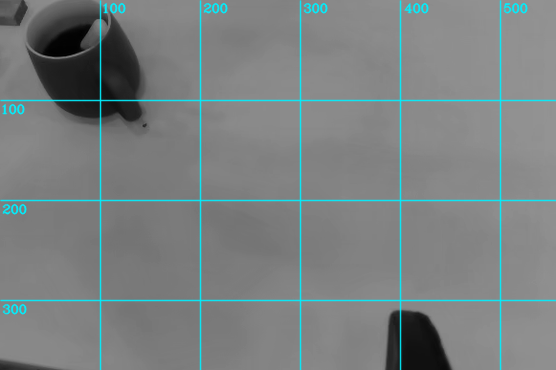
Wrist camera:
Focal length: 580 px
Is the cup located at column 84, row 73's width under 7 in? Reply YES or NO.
YES.

